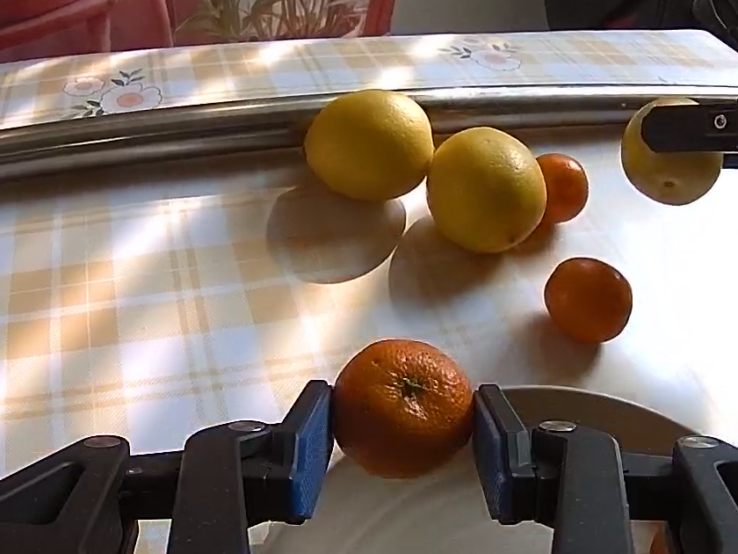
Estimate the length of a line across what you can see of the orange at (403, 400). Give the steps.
Real span: about 3.1 cm
Edge pixels: (403, 338), (403, 478)
Apparent span = 478 - 338 = 140 px
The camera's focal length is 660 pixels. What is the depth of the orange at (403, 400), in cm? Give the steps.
Depth = focal length * real span / apparent span = 660 * 3.1 / 140 = 14.6 cm
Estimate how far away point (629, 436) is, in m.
0.22
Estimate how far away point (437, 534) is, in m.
0.20
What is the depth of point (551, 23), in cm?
143.6
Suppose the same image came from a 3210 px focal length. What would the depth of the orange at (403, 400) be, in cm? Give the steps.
Depth = focal length * real span / apparent span = 3210 * 3.1 / 140 = 71.1 cm
